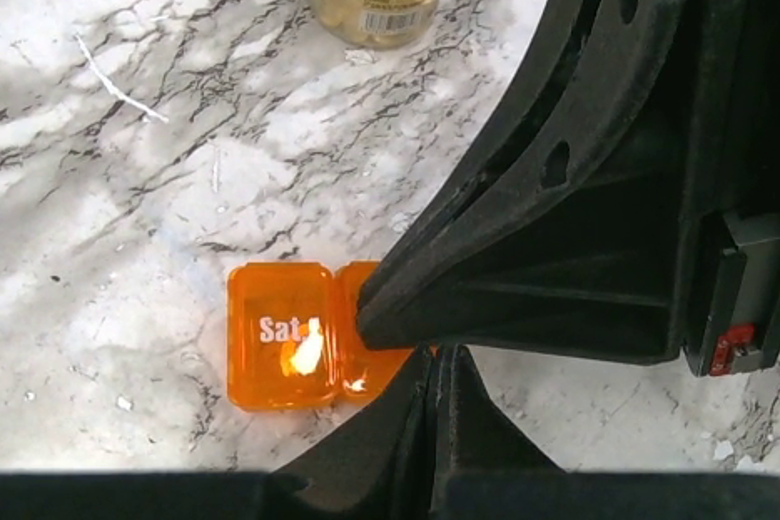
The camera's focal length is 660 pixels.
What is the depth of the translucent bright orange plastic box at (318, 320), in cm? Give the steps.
Physical span ~ 3.8 cm
Edges: (318, 265), (318, 405)
Span in pixels = 405 - 265 = 140 px
Distance from the camera = focal length * physical span / span in pixels = 660 * 3.8 / 140 = 17.9 cm
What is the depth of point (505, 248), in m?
0.141
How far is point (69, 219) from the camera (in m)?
0.192
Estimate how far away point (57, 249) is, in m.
0.188
